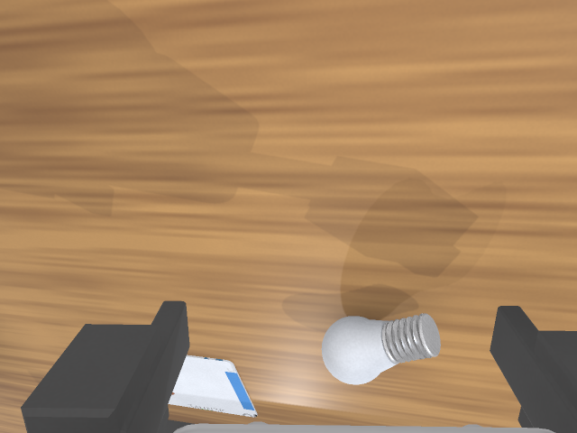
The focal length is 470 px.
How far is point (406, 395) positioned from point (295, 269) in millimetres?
84

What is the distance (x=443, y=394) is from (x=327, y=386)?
0.162ft

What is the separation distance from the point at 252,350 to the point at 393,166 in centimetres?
11.6

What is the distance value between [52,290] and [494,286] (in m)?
0.180

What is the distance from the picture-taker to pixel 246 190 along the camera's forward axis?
139 mm

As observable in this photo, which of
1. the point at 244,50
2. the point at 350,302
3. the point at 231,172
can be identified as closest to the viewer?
the point at 244,50

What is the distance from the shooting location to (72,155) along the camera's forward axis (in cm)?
14.8

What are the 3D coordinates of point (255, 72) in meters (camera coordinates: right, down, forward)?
(-0.008, -0.034, 0.112)

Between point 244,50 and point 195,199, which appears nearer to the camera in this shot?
point 244,50

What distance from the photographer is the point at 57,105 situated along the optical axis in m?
0.135

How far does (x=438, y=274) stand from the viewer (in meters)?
0.143

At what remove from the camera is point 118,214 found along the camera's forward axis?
162 mm

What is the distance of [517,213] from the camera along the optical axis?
0.120 meters

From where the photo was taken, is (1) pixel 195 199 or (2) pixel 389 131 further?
(1) pixel 195 199

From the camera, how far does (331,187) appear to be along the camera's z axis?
0.427 ft

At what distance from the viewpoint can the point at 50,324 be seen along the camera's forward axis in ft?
0.763

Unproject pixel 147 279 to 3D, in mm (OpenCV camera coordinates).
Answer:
(-55, 24, 185)

